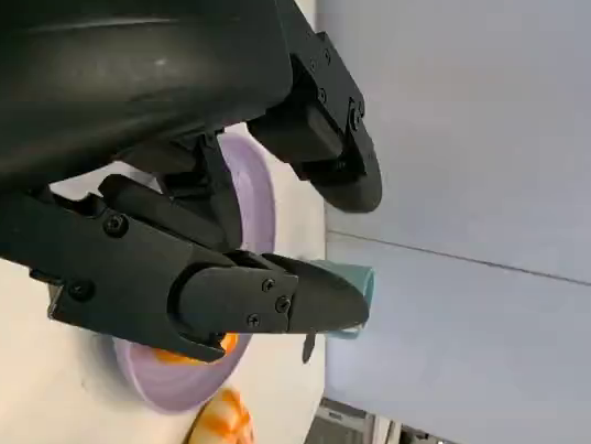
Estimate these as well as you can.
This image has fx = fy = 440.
Q1. what depth is the point at 361,80 at
(1) 52.0 cm (2) 99.5 cm
A1. (1) 52.0 cm

Q2. Quick one: the point at 405,413 or the point at 369,61, which is farther out from the camera?
(1) the point at 369,61 (2) the point at 405,413
A2. (2) the point at 405,413

Q3. Taking depth into account, what's the distance between the point at 361,80 and the point at 462,321?
(1) 66.3 cm (2) 37.6 cm
A3. (2) 37.6 cm

Q4. Give me the range from the camera to the point at 462,321.
(1) 37.4 cm (2) 63.6 cm
A4. (2) 63.6 cm

Q5. Please report the distance between the lens and the point at 494,424.
(1) 43.0 cm (2) 71.2 cm
A5. (2) 71.2 cm

Q6. distance from camera to the point at 276,164?
(1) 86.1 cm (2) 45.6 cm (3) 162.7 cm (4) 307.4 cm
A6. (2) 45.6 cm

Q7. The point at 405,413 is how far from the point at 494,424?
(1) 25.0 cm (2) 15.2 cm
A7. (2) 15.2 cm

Q8. is the point at 572,439 closer than 100 cm to the camera
(1) Yes (2) No
A8. (1) Yes

